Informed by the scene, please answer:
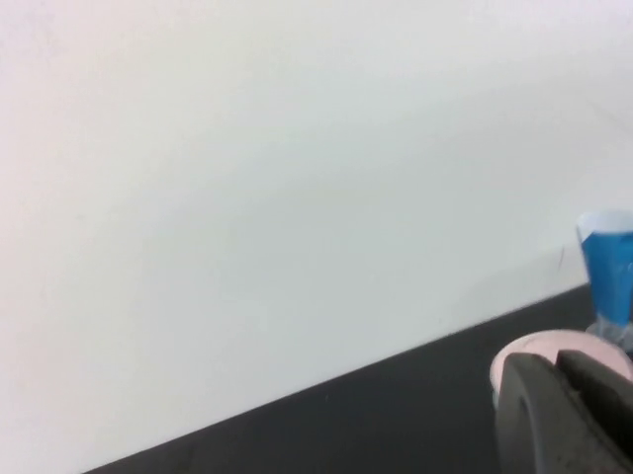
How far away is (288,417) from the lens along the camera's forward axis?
2.072ft

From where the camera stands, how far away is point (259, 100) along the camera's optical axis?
54.4 cm

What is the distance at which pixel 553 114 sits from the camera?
25.31 inches

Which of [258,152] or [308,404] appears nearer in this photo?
[258,152]

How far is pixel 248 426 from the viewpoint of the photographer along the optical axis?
24.89 inches

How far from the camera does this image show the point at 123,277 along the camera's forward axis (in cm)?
56.1

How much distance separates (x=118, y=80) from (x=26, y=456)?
1.227 ft

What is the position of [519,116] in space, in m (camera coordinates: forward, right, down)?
(0.631, 0.209, -0.133)

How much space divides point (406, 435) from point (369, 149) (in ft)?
0.906

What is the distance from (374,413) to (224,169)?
0.283 m

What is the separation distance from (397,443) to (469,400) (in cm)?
8.9

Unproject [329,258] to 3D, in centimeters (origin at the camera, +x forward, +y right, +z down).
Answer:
(62.3, 1.2, 1.6)

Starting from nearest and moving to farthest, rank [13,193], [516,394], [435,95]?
[516,394], [13,193], [435,95]

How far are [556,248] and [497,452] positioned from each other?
291mm

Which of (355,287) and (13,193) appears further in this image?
(355,287)

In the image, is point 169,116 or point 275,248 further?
point 275,248

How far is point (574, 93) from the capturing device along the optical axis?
64.2 centimetres

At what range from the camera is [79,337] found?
0.567m

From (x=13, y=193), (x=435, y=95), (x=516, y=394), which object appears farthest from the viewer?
(x=435, y=95)

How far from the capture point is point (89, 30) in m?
0.482

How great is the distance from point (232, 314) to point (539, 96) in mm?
389

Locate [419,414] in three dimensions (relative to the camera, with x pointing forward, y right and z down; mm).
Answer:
(589, 99, 167)

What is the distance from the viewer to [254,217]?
22.91 inches
